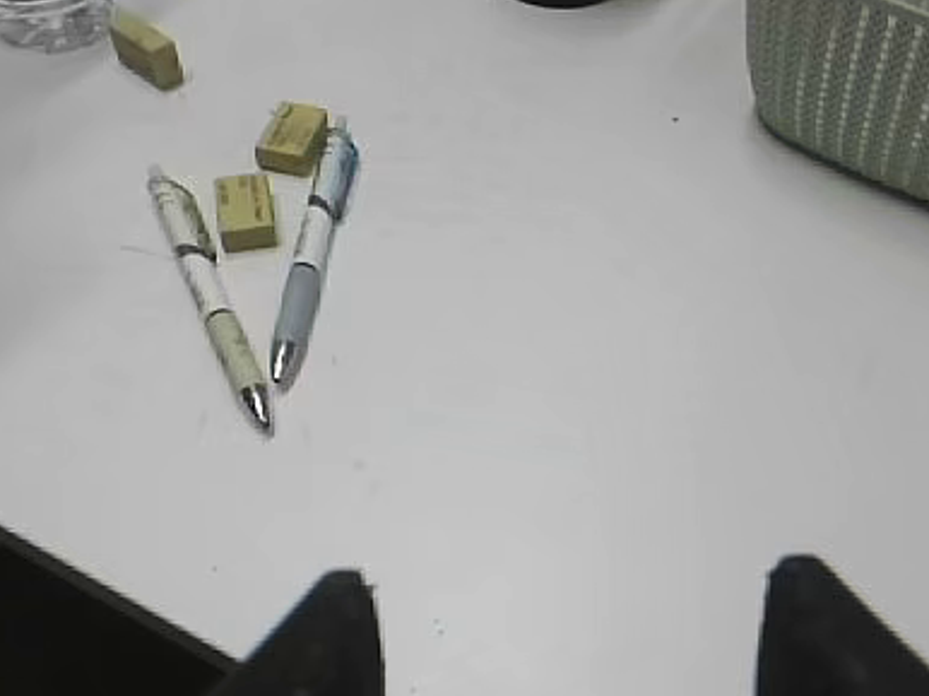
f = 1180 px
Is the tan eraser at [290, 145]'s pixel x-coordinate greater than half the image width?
no

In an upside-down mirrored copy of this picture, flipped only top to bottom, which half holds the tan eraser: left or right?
left

